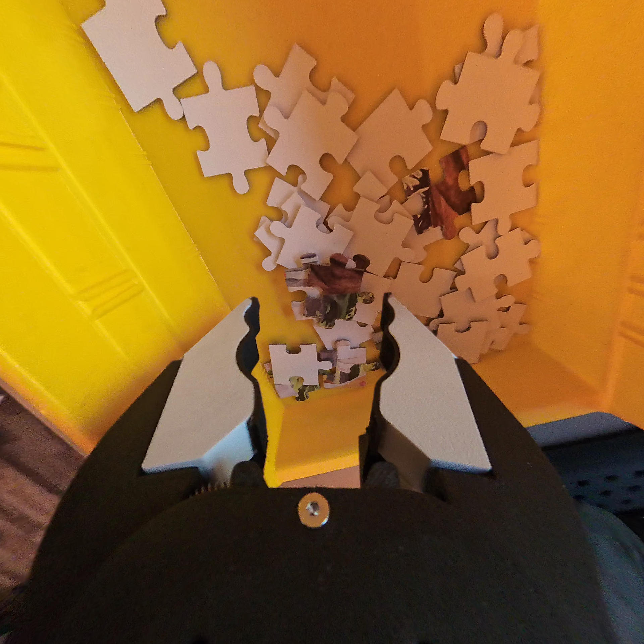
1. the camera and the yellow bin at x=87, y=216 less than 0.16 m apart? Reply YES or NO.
YES
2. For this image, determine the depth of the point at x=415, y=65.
0.118 m
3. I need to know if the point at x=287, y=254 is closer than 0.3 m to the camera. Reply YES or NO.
YES
